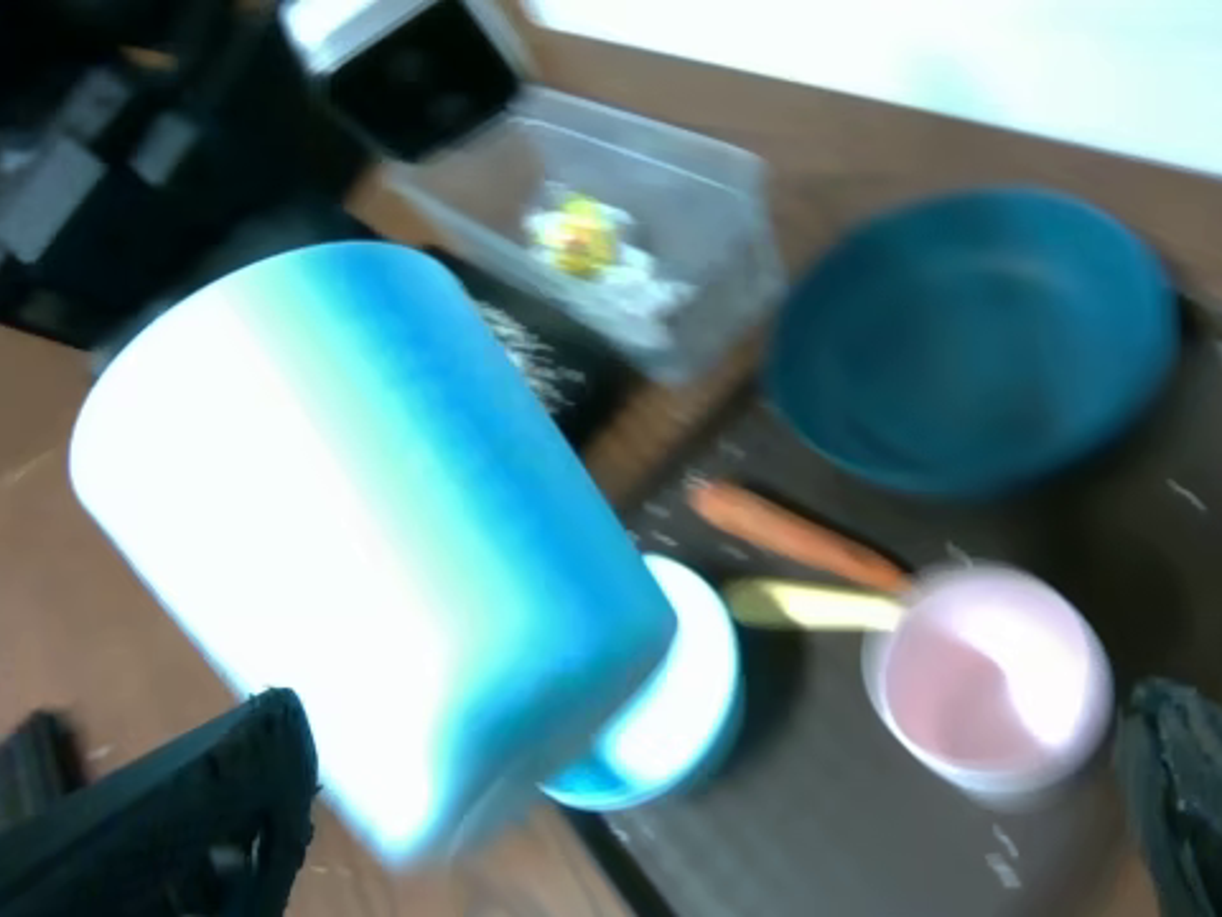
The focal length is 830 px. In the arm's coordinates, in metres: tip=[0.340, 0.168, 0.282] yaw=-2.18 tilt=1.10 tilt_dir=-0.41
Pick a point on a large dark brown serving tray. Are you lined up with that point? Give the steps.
Large dark brown serving tray: pixel (1192, 533)
Where the gripper would land, going straight down: below the image
Gap right in the image ≈ 0.127 m
Gap up in the image ≈ 0.167 m
Image right, in the arm's axes = (cos(yaw), sin(yaw)) = (cos(-2.18), sin(-2.18)) = (-0.572, -0.820)
Image up, in the arm's axes = (-sin(yaw), cos(yaw)) = (0.820, -0.572)
Move = gap right * image right + gap up * image up = 0.127 * (-0.572, -0.820) + 0.167 * (0.820, -0.572) = (0.064, -0.200) m
Target = tip + move = (0.340, 0.168) + (0.064, -0.200) = (0.404, -0.032) m
Length of the move = sqrt(0.064^2 + (-0.200)^2) = 0.210 m
Lined up (within 0.02 m)? 0.210 >= 0.02, so no
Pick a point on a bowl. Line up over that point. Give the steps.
Bowl: pixel (665, 739)
Where the gripper would land, going straight down: below the image
Gap right in the image ≈ -0.117 m
Gap up in the image ≈ 0.092 m
Image right, in the arm's axes = (cos(yaw), sin(yaw)) = (cos(-2.18), sin(-2.18)) = (-0.572, -0.820)
Image up, in the arm's axes = (-sin(yaw), cos(yaw)) = (0.820, -0.572)
Move = gap right * image right + gap up * image up = -0.117 * (-0.572, -0.820) + 0.092 * (0.820, -0.572) = (0.142, 0.043) m
Target = tip + move = (0.340, 0.168) + (0.142, 0.043) = (0.482, 0.211) m
Length of the move = sqrt(0.142^2 + 0.043^2) = 0.148 m
Lined up before the move (within 0.02 m)? 0.148 >= 0.02, so no
